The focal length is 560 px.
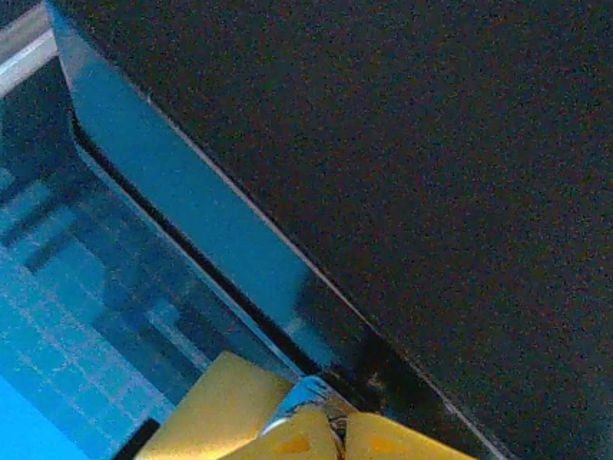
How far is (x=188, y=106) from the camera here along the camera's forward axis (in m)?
0.114

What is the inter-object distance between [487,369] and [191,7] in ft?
0.327

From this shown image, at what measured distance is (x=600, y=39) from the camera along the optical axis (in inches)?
5.94

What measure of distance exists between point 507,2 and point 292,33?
61 millimetres

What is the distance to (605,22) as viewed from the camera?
153 millimetres

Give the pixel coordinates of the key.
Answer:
(305,394)

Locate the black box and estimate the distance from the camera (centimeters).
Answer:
(479, 133), 13.2 centimeters

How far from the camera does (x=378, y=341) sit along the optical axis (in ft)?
0.383

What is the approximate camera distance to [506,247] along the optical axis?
0.127 m

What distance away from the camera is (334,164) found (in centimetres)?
12.1

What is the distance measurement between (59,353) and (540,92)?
2.257 ft

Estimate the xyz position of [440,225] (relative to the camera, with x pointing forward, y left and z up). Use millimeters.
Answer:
(124, -30, 1)

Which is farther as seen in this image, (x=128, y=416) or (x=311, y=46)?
(x=128, y=416)

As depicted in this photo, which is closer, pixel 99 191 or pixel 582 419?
pixel 582 419

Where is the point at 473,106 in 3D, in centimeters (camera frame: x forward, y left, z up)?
(13.4, -4.0, 3.0)

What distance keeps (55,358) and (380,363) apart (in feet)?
2.191

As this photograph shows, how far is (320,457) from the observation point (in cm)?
7.5

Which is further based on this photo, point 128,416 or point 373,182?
point 128,416

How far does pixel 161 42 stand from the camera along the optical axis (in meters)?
0.116
